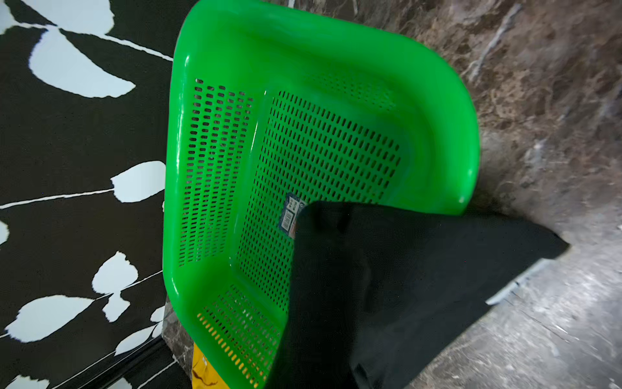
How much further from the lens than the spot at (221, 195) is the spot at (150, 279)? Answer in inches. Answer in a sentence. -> It's 8.3 inches deeper.
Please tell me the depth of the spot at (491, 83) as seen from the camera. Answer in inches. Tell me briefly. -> Approximately 6.5 inches.
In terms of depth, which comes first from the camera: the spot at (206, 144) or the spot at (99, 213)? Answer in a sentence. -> That's the spot at (206, 144).
